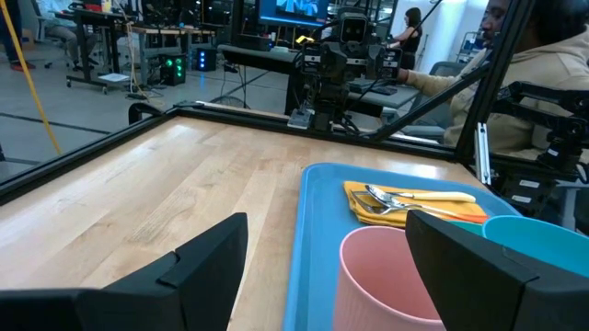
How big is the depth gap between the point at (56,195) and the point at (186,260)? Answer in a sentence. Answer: With the point at (186,260) set to zero depth, the point at (56,195) sits at 0.31 m.
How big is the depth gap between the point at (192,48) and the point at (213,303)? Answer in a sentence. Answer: With the point at (213,303) set to zero depth, the point at (192,48) sits at 4.69 m.
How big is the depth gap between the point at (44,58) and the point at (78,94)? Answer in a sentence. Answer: With the point at (78,94) set to zero depth, the point at (44,58) sits at 0.82 m.
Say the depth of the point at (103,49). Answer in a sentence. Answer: The photo places the point at (103,49) at a depth of 3.91 m.
